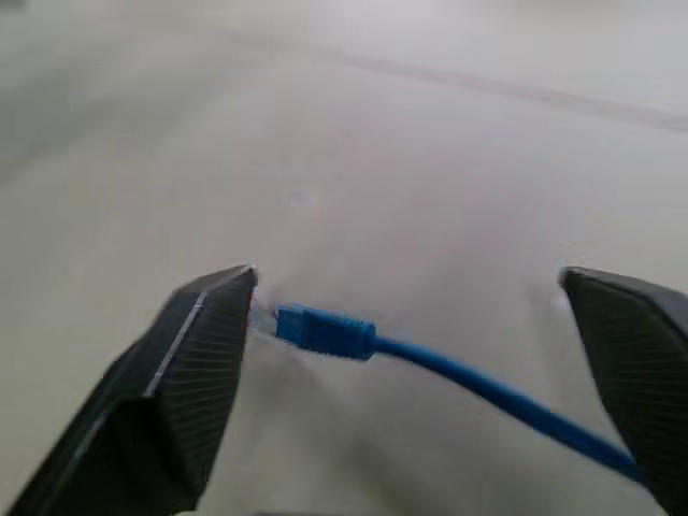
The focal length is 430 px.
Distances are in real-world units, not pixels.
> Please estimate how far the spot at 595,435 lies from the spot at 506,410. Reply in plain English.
From the spot at 595,435 to the spot at 506,410 it is 1.5 cm.
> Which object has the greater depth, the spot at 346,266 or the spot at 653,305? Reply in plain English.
For the spot at 346,266 versus the spot at 653,305, the deeper object is the spot at 346,266.
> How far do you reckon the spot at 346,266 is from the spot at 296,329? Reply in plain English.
The distance from the spot at 346,266 to the spot at 296,329 is 2.9 cm.
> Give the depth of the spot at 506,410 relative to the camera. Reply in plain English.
The depth of the spot at 506,410 is 8.0 cm.
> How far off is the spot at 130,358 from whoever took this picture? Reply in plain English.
The z-distance from the camera to the spot at 130,358 is 6.2 cm.
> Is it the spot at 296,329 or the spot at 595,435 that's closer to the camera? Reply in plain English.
Looking at the spot at 296,329 and the spot at 595,435, the camera sits closer to the spot at 595,435.
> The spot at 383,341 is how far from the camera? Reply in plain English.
Measured from the camera, the spot at 383,341 is 10.3 cm away.
